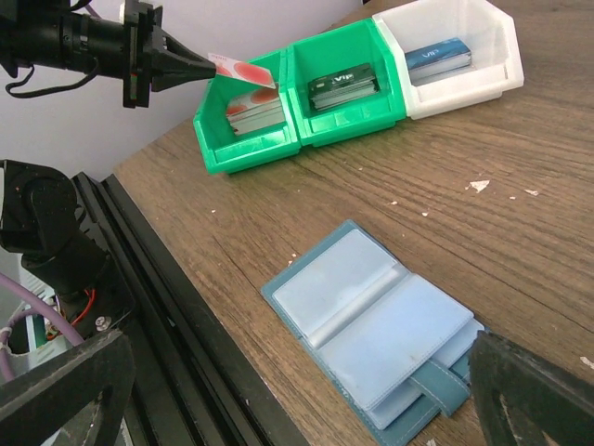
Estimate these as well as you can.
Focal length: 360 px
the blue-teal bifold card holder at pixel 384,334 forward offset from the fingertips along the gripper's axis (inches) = 4.8
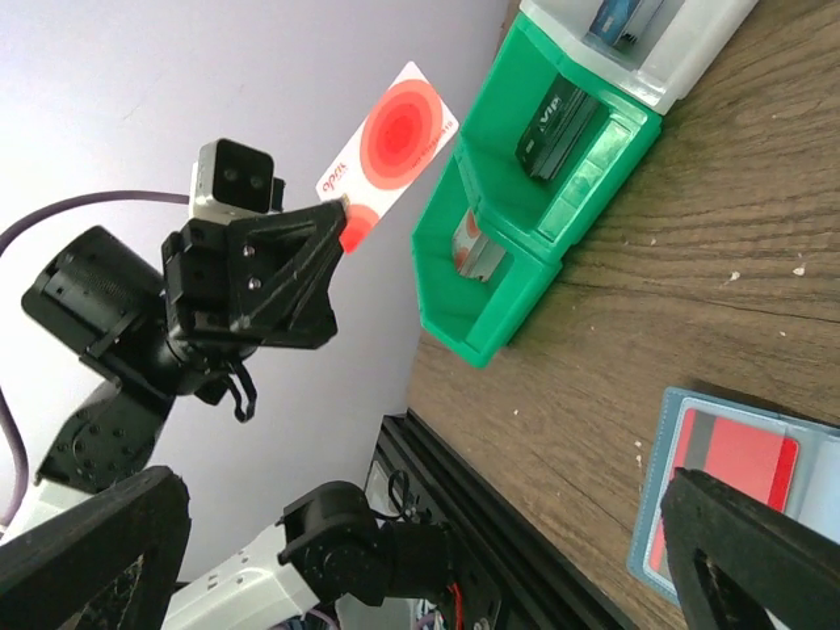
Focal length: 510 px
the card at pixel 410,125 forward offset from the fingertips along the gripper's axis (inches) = 7.2
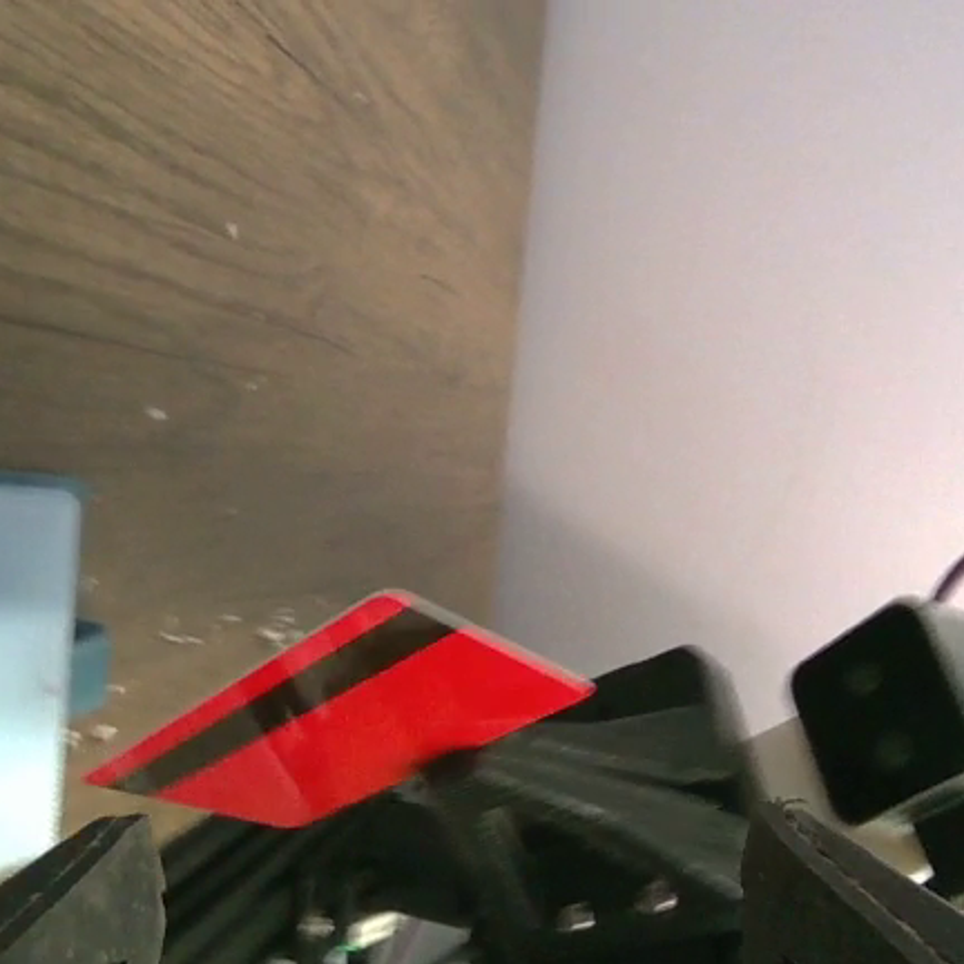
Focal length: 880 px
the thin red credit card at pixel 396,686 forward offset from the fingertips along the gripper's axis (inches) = 2.1
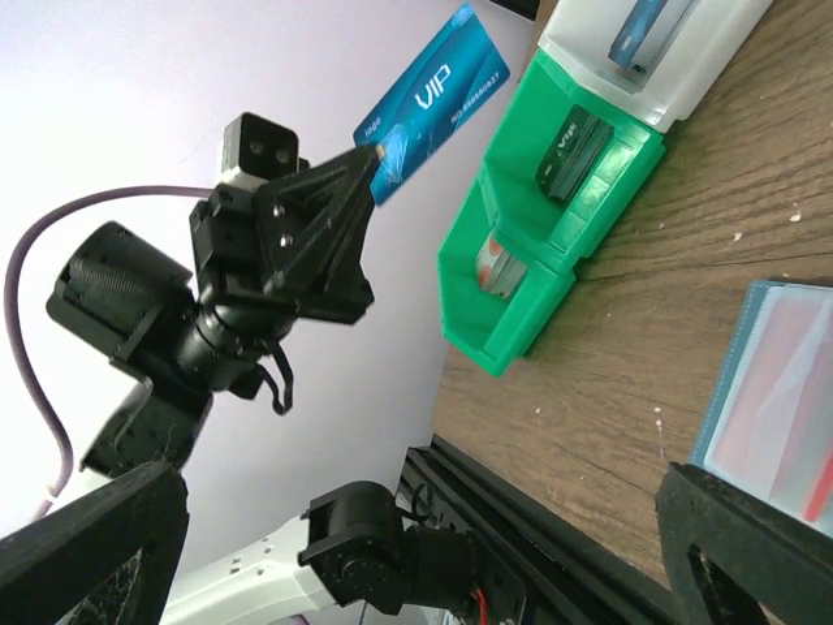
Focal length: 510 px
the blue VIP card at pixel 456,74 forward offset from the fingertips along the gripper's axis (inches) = 6.8
